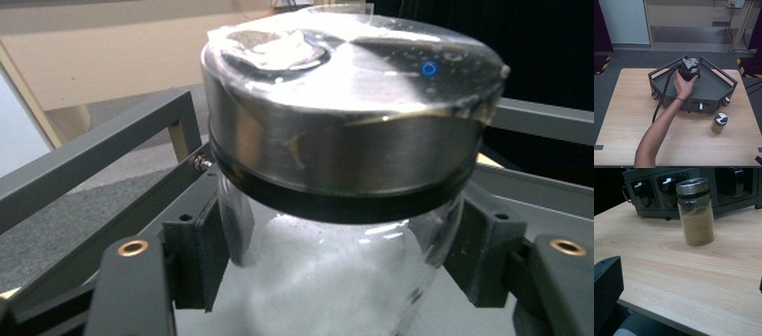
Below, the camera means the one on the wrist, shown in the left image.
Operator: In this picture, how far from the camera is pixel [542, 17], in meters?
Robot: 0.836 m
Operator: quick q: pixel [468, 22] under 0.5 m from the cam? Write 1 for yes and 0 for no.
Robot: 0
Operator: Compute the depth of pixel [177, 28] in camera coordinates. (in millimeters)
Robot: 1266 mm
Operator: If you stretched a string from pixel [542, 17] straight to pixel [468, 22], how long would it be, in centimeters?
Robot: 23.2 cm
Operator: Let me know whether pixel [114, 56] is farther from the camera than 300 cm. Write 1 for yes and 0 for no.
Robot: 0
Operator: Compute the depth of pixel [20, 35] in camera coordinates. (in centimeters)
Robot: 105.3 cm
